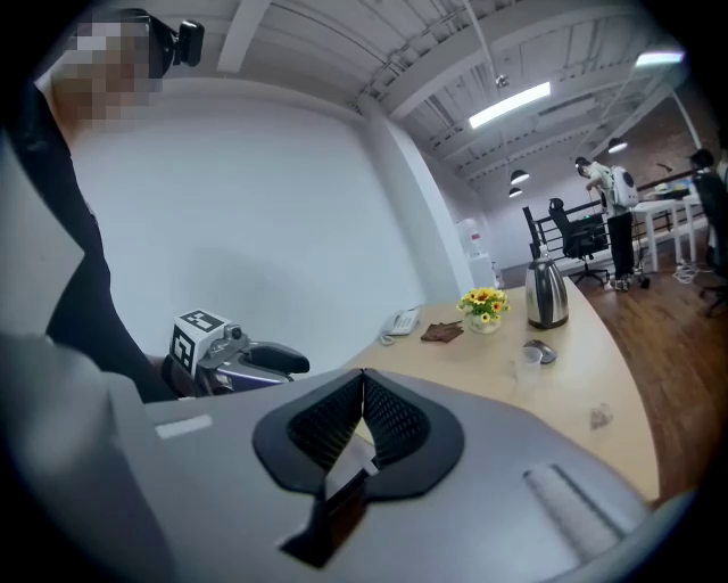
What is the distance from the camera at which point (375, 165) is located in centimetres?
140.0

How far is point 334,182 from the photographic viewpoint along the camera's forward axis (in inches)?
40.50

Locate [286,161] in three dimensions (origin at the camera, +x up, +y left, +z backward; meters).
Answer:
(0.738, 0.459, -0.817)

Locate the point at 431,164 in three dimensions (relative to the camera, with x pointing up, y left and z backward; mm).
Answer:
(2399, -1302, -2803)

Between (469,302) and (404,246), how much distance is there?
885mm

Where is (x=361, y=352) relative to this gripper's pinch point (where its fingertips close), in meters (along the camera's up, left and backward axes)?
(-0.297, 0.013, -0.788)

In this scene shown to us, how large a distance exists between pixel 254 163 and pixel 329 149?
605mm

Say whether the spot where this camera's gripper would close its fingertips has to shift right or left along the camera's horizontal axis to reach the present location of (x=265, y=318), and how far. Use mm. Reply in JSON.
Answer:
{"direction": "left", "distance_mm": 401}

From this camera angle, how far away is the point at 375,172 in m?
1.374

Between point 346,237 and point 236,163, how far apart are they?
0.730m

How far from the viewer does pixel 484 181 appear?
435.3 cm

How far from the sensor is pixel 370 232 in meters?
1.150

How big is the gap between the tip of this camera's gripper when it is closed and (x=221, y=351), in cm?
20.6

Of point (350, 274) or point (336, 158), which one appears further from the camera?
point (336, 158)

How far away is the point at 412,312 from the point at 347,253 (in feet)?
1.711

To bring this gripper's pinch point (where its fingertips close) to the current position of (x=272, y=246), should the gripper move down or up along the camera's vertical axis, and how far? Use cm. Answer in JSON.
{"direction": "up", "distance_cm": 24.0}

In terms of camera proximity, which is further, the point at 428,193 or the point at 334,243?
the point at 428,193

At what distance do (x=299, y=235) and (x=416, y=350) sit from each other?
774 millimetres

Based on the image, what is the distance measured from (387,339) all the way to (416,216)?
1078 mm

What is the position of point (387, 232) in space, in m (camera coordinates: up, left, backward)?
(0.421, -0.173, -1.275)

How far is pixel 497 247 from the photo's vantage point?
457.6 cm

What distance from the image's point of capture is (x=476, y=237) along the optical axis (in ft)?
5.800

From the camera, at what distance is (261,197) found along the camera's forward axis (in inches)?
27.76

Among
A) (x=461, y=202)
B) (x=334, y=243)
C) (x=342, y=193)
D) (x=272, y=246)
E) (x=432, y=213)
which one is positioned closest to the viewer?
(x=272, y=246)

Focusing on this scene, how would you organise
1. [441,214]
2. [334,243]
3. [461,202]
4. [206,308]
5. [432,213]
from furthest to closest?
[461,202]
[441,214]
[432,213]
[334,243]
[206,308]

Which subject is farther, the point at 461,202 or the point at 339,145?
the point at 461,202

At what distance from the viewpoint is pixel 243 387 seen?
16.2cm
